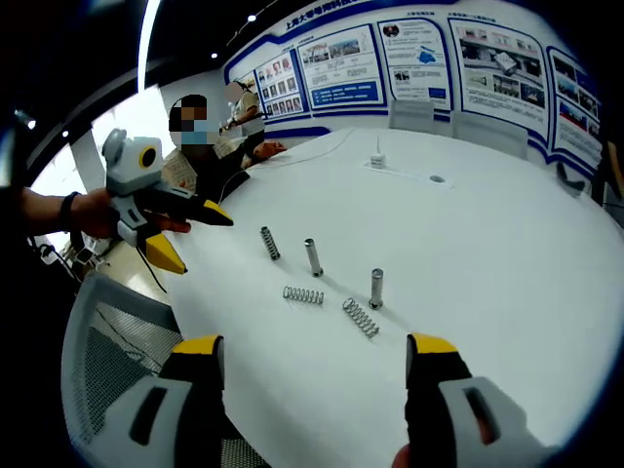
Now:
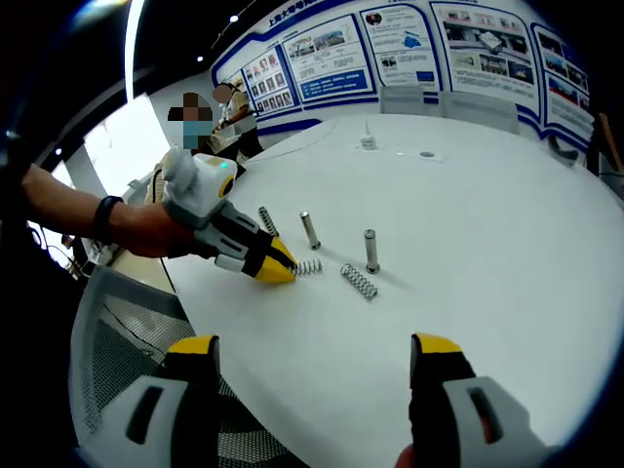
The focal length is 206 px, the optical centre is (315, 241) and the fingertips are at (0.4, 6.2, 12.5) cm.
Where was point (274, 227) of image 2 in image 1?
[276, 248]
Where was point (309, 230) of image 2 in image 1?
[312, 256]
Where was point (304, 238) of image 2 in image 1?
[306, 263]
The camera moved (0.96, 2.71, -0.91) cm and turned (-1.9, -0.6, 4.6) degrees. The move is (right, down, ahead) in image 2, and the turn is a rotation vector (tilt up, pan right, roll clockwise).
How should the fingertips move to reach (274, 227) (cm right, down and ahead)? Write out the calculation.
In image 1: (276, 248)
Lens distortion: small
Without the rotation = (276, 248) rotated by (1.9, 0.6, -4.6) degrees = (279, 244)
Disparity in y = 244 - 227 = 17 px
Pixels from centre = 244 - 241 = 3 px
Depth = (focal length * move down - pixels from centre * move ahead) / disparity = (206 * 2.71 - 3 * (-0.91)) / 17 = (558.26 - (-2.73)) / 17 = 560.99 / 17 = 33.0 cm
Right of the camera ≈ -6.8 cm
Down from the camera ≈ -2.3 cm
Offset = (right, down, depth) - fingertips = (-6.8, -2.3, 33.0) - (0.4, 6.2, 12.5) = (-7.2, -8.5, 20.5) cm
Between the fingers? no
